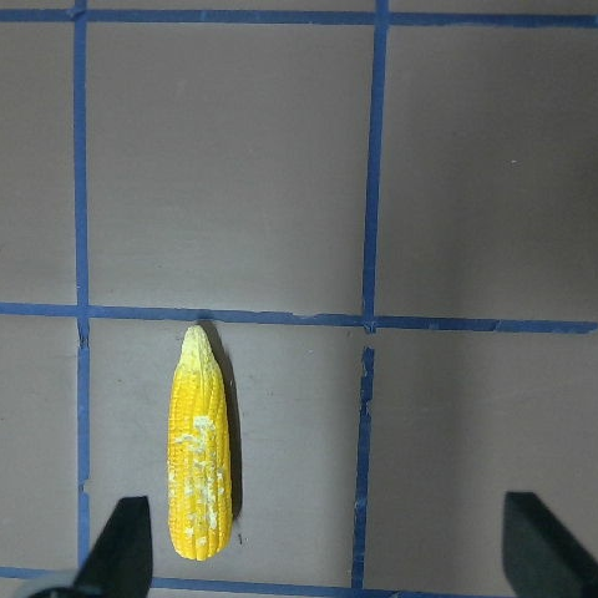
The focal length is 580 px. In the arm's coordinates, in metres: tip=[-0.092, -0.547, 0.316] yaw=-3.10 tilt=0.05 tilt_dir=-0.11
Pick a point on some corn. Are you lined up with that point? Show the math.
Corn: at (197, 460)
Where the gripper would land: (312, 332)
Error right in the picture ≈ -0.092 m
Error up in the picture ≈ -0.098 m
Picture right, in the arm's axes = (cos(yaw), sin(yaw)) = (cos(-3.10), sin(-3.10)) = (-0.999, -0.042)
Picture up, in the arm's axes = (-sin(yaw), cos(yaw)) = (0.042, -0.999)
Move = error right · picture right + error up · picture up = -0.092 · (-0.999, -0.042) + (-0.098) · (0.042, -0.999) = (0.088, 0.102) m
Target = tip + move = (-0.092, -0.547) + (0.088, 0.102) = (-0.004, -0.445) m
Distance to move = √(0.088² + 0.102²) = 0.135 m
Lined up (within 0.02 m)? 0.135 ≥ 0.02, so no
